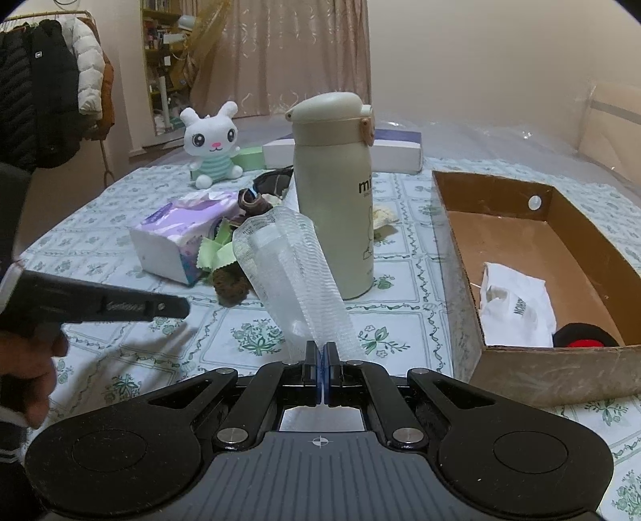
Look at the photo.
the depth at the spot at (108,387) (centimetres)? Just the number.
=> 20.4
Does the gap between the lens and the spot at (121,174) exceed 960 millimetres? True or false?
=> True
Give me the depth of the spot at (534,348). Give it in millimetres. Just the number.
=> 136
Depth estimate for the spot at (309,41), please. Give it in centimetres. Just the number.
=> 164.4
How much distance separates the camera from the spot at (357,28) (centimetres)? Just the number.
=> 148.4
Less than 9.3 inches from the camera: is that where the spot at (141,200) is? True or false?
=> False
